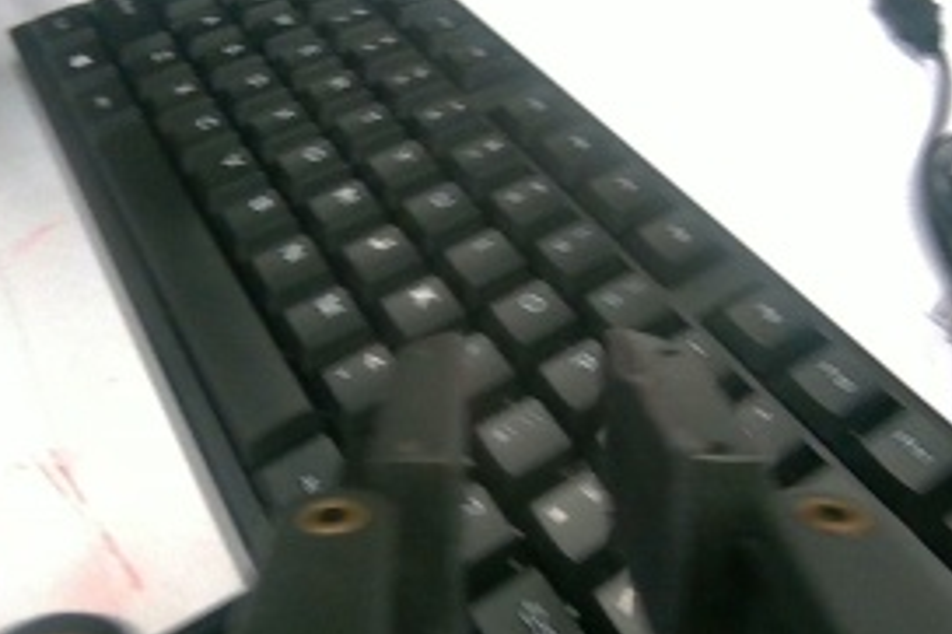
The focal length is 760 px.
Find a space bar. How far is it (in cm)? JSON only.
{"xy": [260, 404], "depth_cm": 15.4}
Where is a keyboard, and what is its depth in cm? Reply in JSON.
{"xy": [358, 187], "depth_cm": 18.7}
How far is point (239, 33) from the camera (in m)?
0.232
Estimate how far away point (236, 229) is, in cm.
18.2
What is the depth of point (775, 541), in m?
0.068
